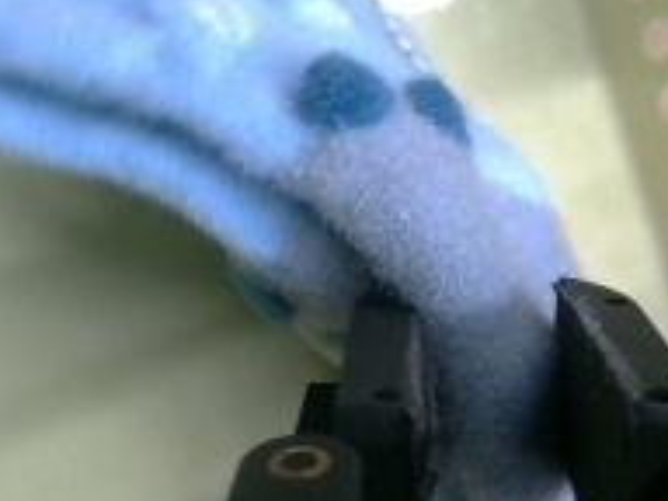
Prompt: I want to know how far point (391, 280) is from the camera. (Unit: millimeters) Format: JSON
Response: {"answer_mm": 85}

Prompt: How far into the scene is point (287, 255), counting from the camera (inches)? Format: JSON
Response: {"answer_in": 3.4}

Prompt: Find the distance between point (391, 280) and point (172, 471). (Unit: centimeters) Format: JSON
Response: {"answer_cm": 7.7}

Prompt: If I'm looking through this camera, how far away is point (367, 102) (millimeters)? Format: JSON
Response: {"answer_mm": 83}

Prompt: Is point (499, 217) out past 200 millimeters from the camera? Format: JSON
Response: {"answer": false}

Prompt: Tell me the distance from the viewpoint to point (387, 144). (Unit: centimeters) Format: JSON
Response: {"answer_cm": 8.2}

